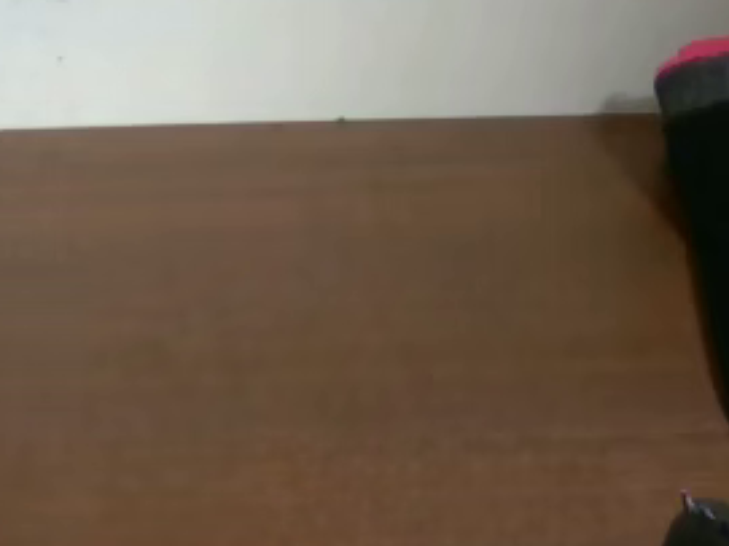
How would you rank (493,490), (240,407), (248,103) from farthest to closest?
(248,103), (240,407), (493,490)

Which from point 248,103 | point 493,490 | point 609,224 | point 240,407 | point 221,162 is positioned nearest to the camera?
point 493,490

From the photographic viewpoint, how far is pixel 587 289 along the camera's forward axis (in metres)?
0.458

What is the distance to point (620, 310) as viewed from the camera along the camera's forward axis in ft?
1.455

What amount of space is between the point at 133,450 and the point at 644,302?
26.0cm

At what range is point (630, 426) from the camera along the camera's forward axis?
373 mm

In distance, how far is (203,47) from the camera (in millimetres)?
580

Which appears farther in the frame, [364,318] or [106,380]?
[364,318]

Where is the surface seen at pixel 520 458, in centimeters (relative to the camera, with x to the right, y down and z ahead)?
(5.9, 7.1, 35.2)

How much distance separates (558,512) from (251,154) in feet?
1.068

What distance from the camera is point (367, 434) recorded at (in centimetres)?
35.7

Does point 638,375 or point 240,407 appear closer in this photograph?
point 240,407

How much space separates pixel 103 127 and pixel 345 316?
0.902 feet

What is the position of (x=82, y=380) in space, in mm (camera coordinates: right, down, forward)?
(-123, 47, 370)

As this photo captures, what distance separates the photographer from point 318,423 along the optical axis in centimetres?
35.9

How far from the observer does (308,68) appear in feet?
1.976

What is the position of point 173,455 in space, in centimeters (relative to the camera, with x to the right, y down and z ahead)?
(-7.5, 7.1, 33.8)

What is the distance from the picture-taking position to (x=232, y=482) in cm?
32.8

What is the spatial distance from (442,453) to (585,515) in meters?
0.056

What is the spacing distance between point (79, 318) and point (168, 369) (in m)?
0.061

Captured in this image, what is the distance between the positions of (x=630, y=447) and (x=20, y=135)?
1.431 feet

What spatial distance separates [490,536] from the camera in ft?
1.045

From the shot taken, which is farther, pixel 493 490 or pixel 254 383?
pixel 254 383
